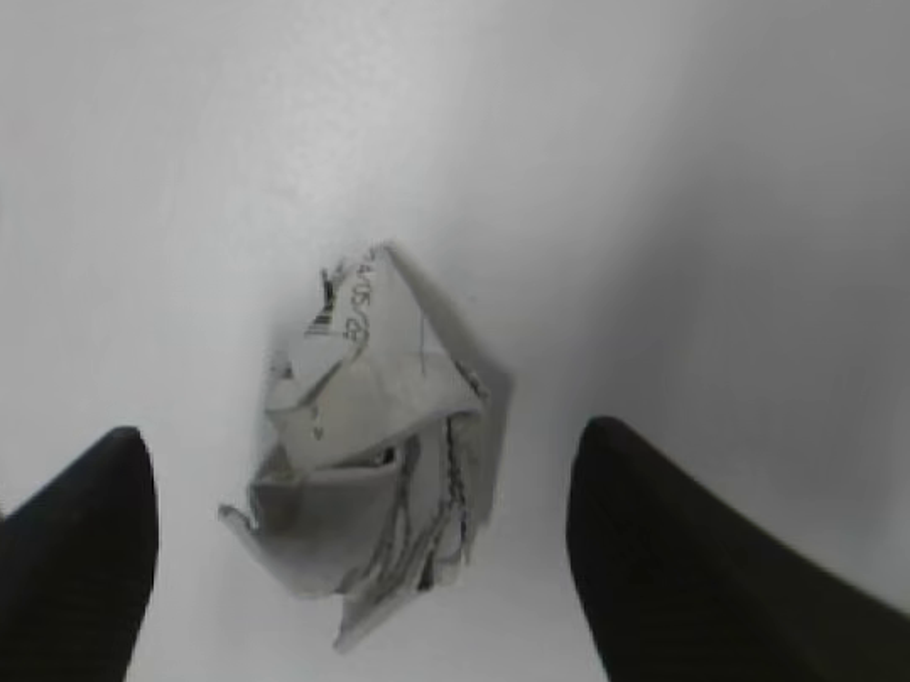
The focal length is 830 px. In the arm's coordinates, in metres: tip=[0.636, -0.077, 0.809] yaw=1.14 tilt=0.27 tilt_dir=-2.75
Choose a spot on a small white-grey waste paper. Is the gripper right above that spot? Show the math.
Small white-grey waste paper: at (360, 493)
Where the gripper would land: (372, 469)
Offset right in the image ≈ -0.002 m
Offset up in the image ≈ -0.004 m
Image right, in the arm's axes = (cos(yaw), sin(yaw)) = (cos(1.14), sin(1.14)) = (0.418, 0.909)
Image up, in the arm's axes = (-sin(yaw), cos(yaw)) = (-0.909, 0.418)
Move = offset right × image right + offset up × image up = -0.002 × (0.418, 0.909) + (-0.004) × (-0.909, 0.418) = (0.003, -0.003) m
New position = tip + move = (0.636, -0.077) + (0.003, -0.003) = (0.639, -0.080) m
Distance to move = √(0.003² + (-0.003)²) = 0.004 m
Lined up (within 0.02 m)? 0.004 < 0.02, so yes
